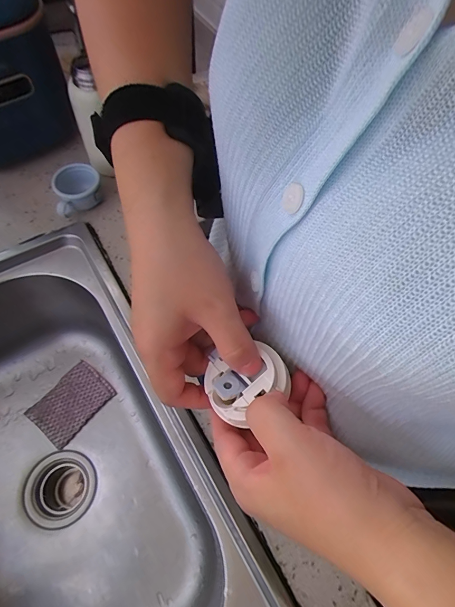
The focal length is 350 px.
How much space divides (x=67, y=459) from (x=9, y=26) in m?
0.623

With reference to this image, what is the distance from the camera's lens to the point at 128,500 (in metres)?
0.557

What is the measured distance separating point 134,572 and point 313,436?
517 mm

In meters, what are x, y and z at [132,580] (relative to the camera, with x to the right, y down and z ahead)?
(-0.138, 0.402, 0.514)

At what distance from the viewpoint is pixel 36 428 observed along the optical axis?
0.600m

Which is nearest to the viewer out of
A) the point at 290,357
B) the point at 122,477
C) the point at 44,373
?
the point at 290,357

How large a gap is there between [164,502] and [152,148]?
0.542m

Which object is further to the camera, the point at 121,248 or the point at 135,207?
the point at 121,248

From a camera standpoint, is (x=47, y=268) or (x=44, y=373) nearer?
(x=47, y=268)

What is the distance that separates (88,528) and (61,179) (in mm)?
538

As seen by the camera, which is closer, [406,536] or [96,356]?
[406,536]

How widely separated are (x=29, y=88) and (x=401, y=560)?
661mm

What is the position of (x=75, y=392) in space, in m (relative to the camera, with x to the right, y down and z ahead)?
(-0.268, 0.158, 0.624)

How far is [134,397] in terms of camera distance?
63.0 centimetres

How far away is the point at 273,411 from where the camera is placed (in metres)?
0.176

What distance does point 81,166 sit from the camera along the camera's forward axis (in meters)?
0.550

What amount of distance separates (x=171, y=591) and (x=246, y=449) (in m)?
0.445

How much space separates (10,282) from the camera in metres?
0.521

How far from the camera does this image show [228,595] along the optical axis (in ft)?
1.157

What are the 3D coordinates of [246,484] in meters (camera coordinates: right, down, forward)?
(0.010, 0.094, 0.185)

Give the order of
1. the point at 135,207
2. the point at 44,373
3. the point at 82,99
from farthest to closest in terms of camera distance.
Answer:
1. the point at 44,373
2. the point at 82,99
3. the point at 135,207

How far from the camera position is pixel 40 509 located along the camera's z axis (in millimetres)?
555

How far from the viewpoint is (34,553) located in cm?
53.0
